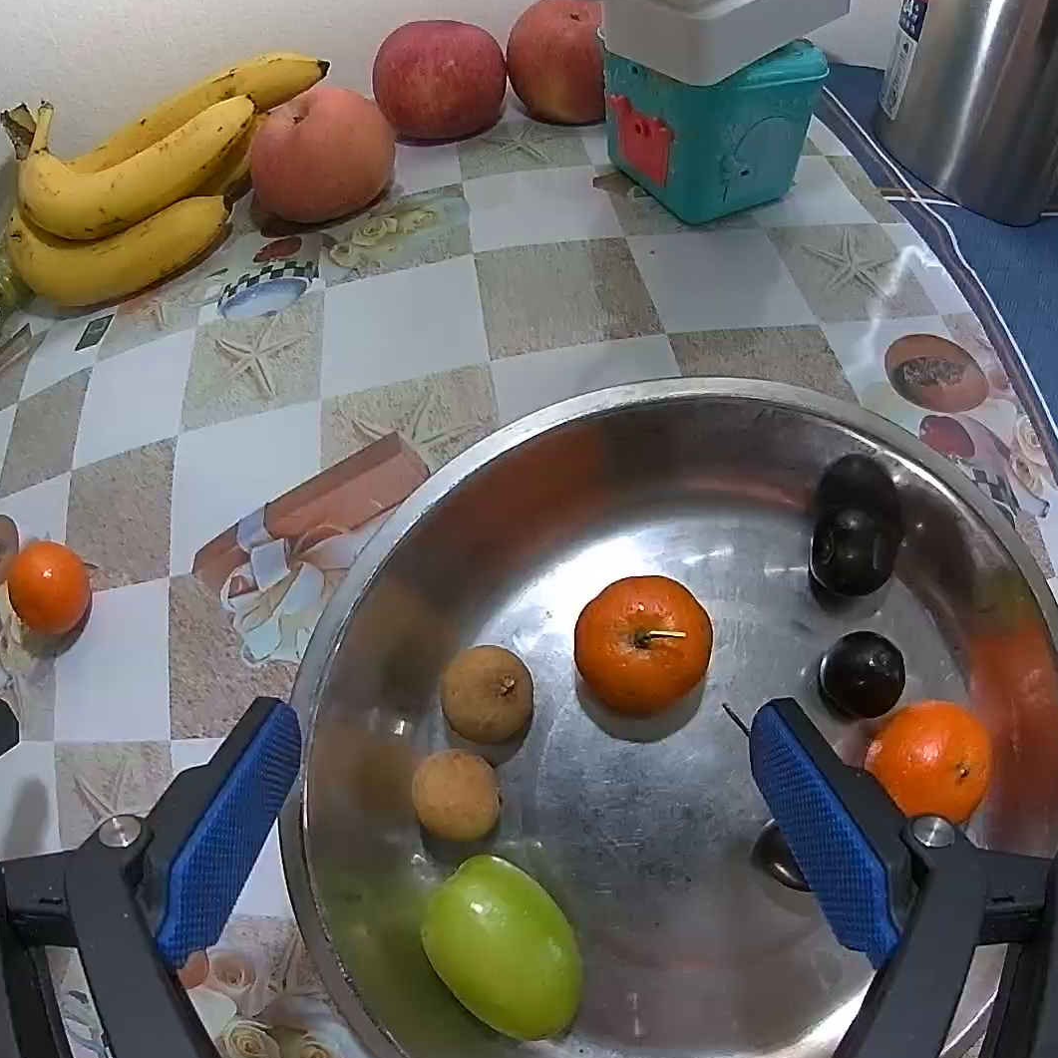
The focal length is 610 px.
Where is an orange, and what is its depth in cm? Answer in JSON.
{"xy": [642, 642], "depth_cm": 15.1}
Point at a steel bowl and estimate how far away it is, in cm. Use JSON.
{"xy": [720, 984], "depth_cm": 13.9}
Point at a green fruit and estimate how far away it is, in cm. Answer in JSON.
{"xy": [499, 939], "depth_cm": 12.4}
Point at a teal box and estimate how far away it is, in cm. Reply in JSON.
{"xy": [714, 152], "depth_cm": 19.9}
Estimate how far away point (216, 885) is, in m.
0.070
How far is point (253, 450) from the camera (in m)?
0.219
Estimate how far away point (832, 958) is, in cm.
13.6
